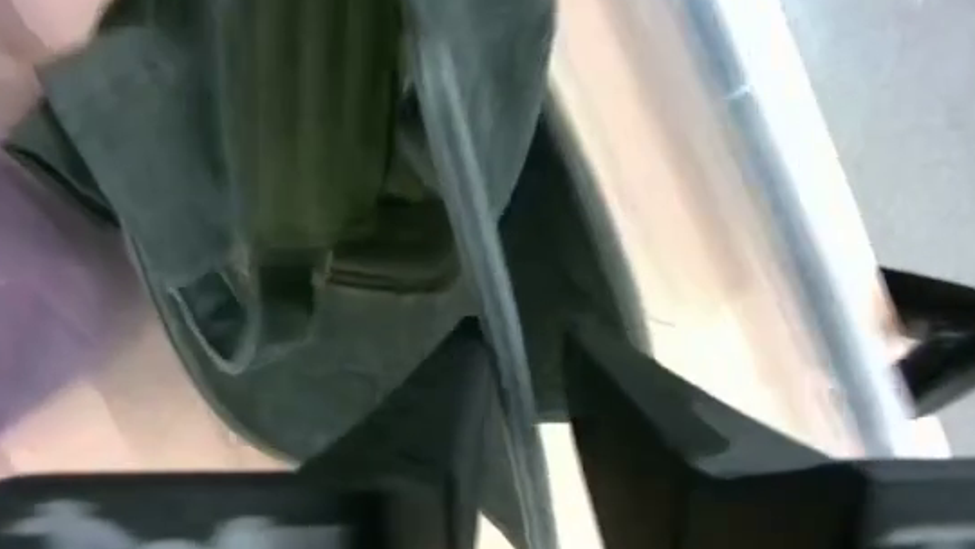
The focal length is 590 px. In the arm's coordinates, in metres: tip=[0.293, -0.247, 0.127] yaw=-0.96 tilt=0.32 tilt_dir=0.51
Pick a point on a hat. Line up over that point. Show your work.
Hat: pixel (311, 360)
Where the gripper would land: (533, 350)
Offset right in the picture ≈ -0.056 m
Offset up in the picture ≈ -0.016 m
Picture right, in the arm's axes = (cos(yaw), sin(yaw)) = (cos(-0.96), sin(-0.96)) = (0.574, -0.819)
Picture up, in the arm's axes = (-sin(yaw), cos(yaw)) = (0.819, 0.574)
Move = offset right × picture right + offset up × picture up = -0.056 × (0.574, -0.819) + (-0.016) × (0.819, 0.574) = (-0.045, 0.037) m
New position = tip + move = (0.293, -0.247) + (-0.045, 0.037) = (0.248, -0.210) m
Length of the move = √((-0.045)² + 0.037²) = 0.058 m
Lined up before moving (within 0.02 m)? 0.058 ≥ 0.02, so no
